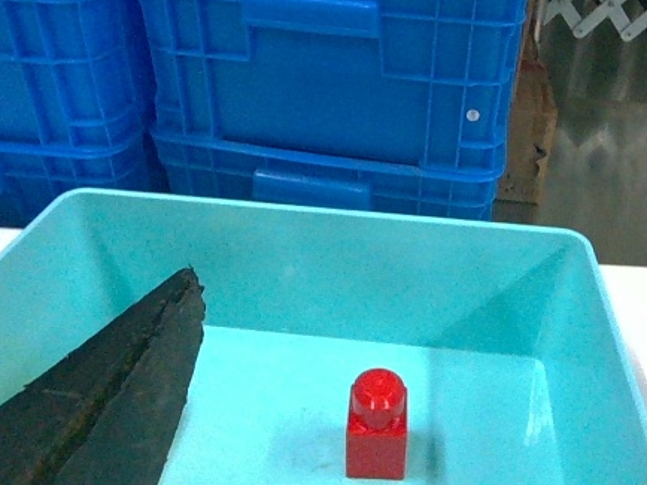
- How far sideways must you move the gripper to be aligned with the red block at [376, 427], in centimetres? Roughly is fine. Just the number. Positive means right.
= -2
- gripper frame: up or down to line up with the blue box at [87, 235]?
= down
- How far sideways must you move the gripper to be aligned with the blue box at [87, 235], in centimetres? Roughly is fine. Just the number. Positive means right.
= -20
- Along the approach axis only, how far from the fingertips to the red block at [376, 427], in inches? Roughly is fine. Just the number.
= 4
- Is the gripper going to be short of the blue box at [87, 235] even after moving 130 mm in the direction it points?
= Yes
